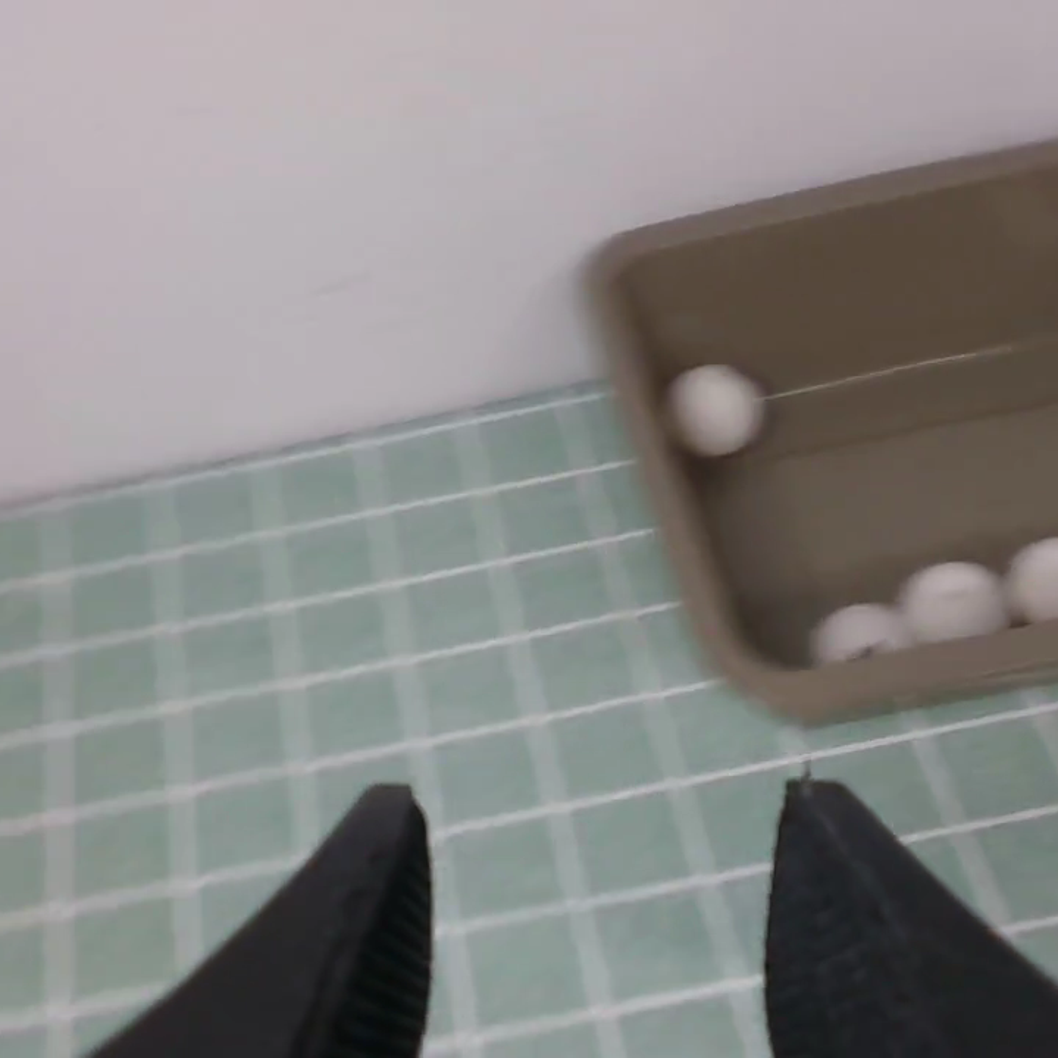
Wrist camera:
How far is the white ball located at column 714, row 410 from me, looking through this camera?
21.2 inches.
